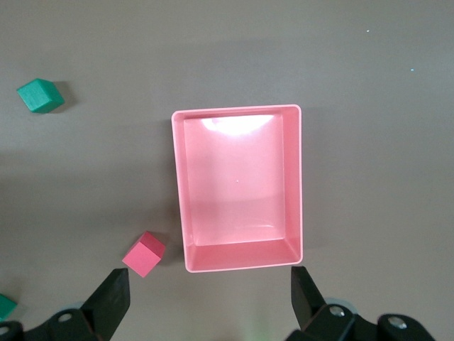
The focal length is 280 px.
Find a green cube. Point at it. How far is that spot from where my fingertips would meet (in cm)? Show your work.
Where the fingertips would meet: pixel (210, 271), depth: about 16.4 cm
Green cube: pixel (40, 94), depth: about 52.4 cm
Ahead = object depth - fingertip depth = 52.4 - 16.4 = 36.0 cm
Right of the fingertips: about -35.3 cm
Down from the fingertips: about -20.9 cm
Distance = sqrt(ahead^2 + right^2 + down^2) = sqrt(36.0^2 + (-35.3)^2 + (-20.9)^2) = 54.6 cm
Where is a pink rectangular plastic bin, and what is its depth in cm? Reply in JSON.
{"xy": [238, 154], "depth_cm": 61.4}
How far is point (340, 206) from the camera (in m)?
0.648
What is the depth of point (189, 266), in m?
0.558
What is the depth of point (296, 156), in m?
0.548
